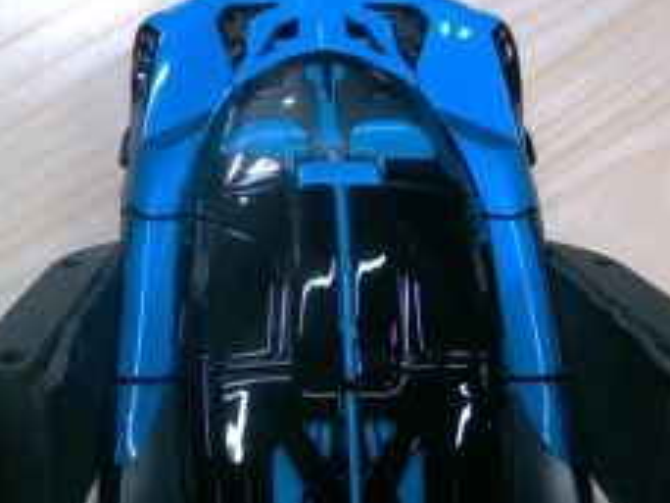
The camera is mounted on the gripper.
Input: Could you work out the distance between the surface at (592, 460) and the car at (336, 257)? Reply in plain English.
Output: Taking depth into account, the surface at (592, 460) and the car at (336, 257) are 40 mm apart.
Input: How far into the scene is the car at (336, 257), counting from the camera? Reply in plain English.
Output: The car at (336, 257) is at a depth of 79 mm.
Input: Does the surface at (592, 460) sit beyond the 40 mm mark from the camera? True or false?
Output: True
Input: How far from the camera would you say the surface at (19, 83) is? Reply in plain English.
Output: The camera is separated from the surface at (19, 83) by 131 mm.
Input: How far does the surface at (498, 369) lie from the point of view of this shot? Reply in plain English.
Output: From the viewpoint of this photo, the surface at (498, 369) is 80 mm away.
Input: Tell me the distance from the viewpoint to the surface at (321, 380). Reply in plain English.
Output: The image puts the surface at (321, 380) at a depth of 75 mm.
